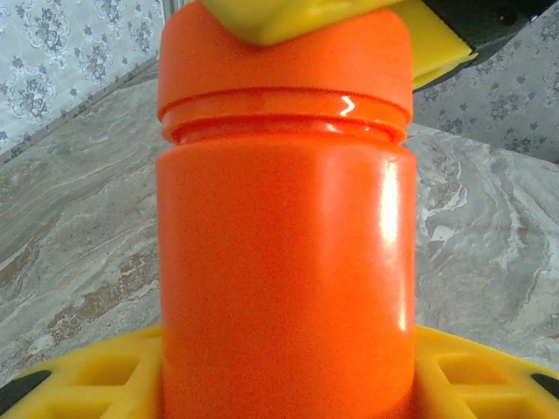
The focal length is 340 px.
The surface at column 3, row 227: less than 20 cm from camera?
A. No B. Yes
A.
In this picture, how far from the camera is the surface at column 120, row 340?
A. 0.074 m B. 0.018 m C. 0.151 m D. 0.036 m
A.
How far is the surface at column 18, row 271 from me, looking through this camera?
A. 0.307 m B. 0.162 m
A.
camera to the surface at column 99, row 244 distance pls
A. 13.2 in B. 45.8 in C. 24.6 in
A.
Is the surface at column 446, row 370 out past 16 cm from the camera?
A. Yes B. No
B.
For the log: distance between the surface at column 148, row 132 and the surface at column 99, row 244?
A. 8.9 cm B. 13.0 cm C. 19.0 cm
C.
